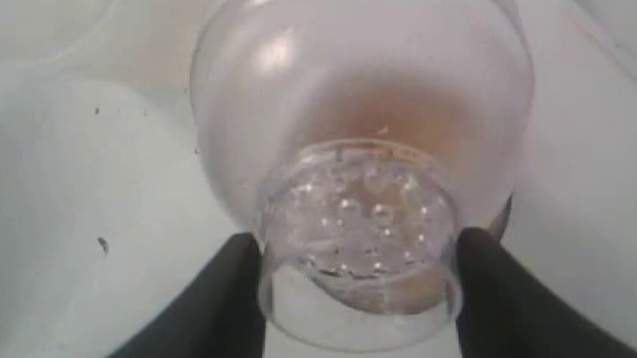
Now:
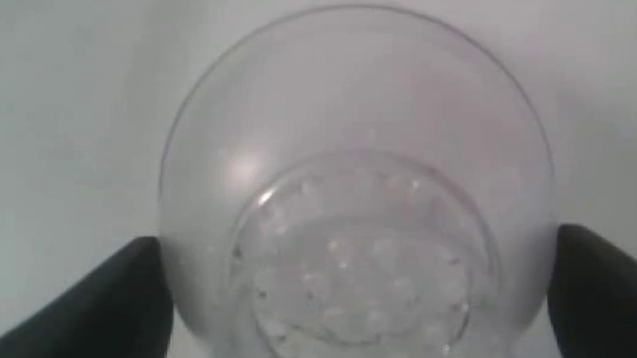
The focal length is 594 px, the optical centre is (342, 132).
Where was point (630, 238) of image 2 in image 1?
out of view
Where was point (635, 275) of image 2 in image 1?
on the gripper
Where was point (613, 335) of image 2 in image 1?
on the gripper
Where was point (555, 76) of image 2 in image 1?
out of view
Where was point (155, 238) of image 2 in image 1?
on the gripper
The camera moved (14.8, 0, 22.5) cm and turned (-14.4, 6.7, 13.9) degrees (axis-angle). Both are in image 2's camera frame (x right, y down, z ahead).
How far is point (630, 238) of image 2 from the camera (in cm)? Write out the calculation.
In image 1: out of view, so can't triangulate
Depth by eye ≈ 14.7 cm
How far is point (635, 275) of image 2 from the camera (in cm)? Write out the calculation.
In image 1: it moves with the camera, so can't triangulate
Depth by eye ≈ 9.5 cm
